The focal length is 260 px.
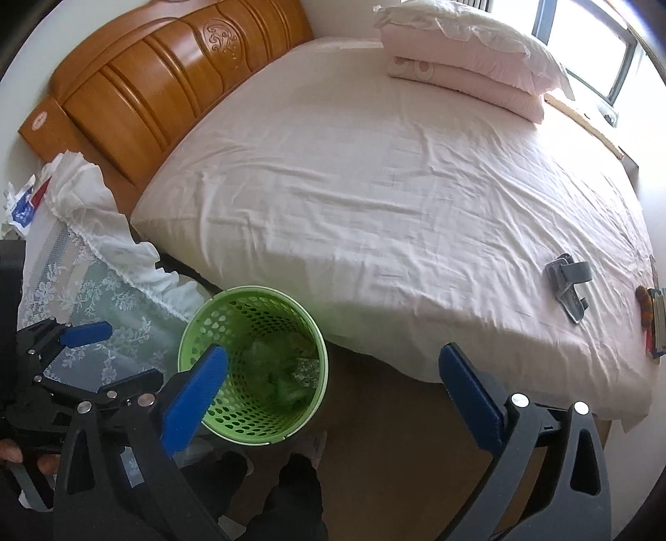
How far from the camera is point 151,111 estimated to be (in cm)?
52.3

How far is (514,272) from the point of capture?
1.366 ft

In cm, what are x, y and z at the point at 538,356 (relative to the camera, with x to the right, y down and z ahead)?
(39.8, 15.9, 36.0)

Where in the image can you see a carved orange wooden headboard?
[158, 83]

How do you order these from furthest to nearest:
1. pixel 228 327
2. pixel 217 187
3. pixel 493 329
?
pixel 217 187
pixel 228 327
pixel 493 329

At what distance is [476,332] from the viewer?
0.383m

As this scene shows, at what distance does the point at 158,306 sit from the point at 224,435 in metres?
0.237

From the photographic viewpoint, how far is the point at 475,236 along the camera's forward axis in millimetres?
459

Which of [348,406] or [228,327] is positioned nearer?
[228,327]

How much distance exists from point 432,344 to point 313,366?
0.923 ft

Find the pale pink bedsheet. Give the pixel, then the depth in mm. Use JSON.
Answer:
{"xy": [396, 200], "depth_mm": 505}

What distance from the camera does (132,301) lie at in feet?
1.014

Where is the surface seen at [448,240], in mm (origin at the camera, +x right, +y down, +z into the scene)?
(224, -66, 459)

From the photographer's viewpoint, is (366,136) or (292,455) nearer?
(366,136)

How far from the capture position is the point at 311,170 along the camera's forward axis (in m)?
0.555

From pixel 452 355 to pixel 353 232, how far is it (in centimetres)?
39.8

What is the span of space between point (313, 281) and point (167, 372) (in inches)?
13.46

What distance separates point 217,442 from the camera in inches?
25.21

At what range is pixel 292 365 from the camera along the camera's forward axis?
57.8 cm
